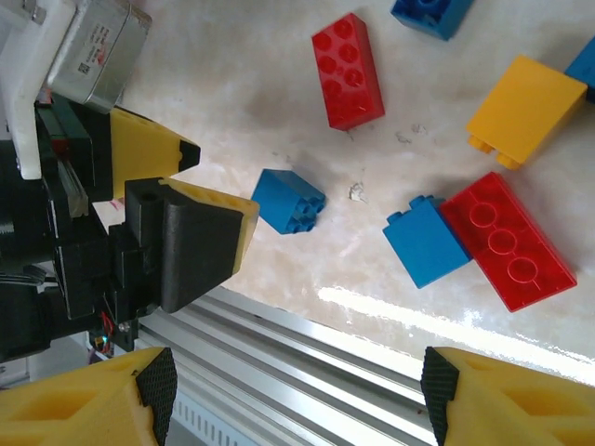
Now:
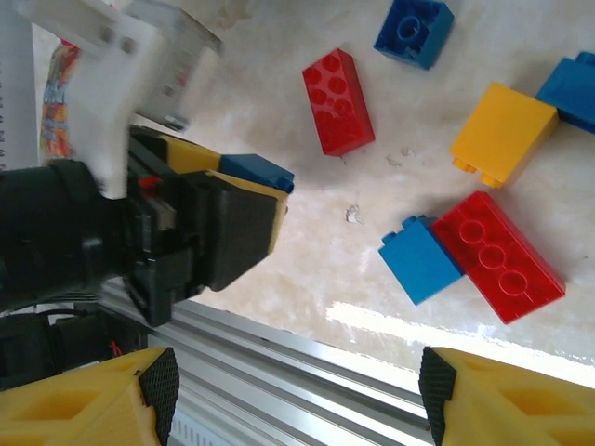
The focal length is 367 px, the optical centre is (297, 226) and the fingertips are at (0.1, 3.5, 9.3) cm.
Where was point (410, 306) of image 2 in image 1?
[412, 289]
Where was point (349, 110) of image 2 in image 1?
[359, 81]
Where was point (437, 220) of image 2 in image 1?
[446, 201]
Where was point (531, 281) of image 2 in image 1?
[541, 268]
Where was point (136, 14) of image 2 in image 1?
out of view
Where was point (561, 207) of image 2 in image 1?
[578, 193]
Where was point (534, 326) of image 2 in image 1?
[539, 315]
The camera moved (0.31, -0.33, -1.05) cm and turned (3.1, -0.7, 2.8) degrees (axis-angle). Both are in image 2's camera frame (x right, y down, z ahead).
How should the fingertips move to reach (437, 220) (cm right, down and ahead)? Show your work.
In image 1: (446, 201)
Lens distortion: small
Corrected for the turn = (446, 201) rotated by (-3.1, 0.7, -2.8) degrees = (450, 213)
Shift in x = 450 − 437 = 13 px
Pixels from centre = 450 − 297 = 153 px
Depth = (focal length × move right − pixels from centre × move ahead) ÷ shift = (367 × 0.31 − 153 × (-1.05)) ÷ 13 = (113.77 − (-160.65)) ÷ 13 = 274.42 ÷ 13 = 21.1 cm
Right of the camera = (x − centre x) × depth ÷ focal length = (437 − 297) × 21.1 ÷ 367 = 8.0 cm
Down from the camera = (y − centre y) × depth ÷ focal length = (220 − 226) × 21.1 ÷ 367 = -0.3 cm
Offset = (right, down, depth) − fingertips = (8.0, -0.3, 21.1) − (0.1, 3.5, 9.3) = (7.9, -3.8, 11.8) cm
Would closing now pinch that exact spot? no
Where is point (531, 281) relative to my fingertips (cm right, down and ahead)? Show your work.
In image 1: (541, 268)
Lens distortion: small
Corrected for the turn = (541, 268) rotated by (-3.1, 0.7, -2.8) degrees = (552, 276)
Shift in x = 552 − 531 = 21 px
Pixels from centre = 552 − 297 = 255 px
Depth = (focal length × move right − pixels from centre × move ahead) ÷ shift = (367 × 0.31 − 255 × (-1.05)) ÷ 21 = (113.77 − (-267.75)) ÷ 21 = 381.52 ÷ 21 = 18.2 cm
Right of the camera = (x − centre x) × depth ÷ focal length = (531 − 297) × 18.2 ÷ 367 = 11.6 cm
Down from the camera = (y − centre y) × depth ÷ focal length = (281 − 226) × 18.2 ÷ 367 = 2.7 cm
Offset = (right, down, depth) − fingertips = (11.6, 2.7, 18.2) − (0.1, 3.5, 9.3) = (11.5, -0.8, 8.9) cm
Would closing now pinch that exact spot? no
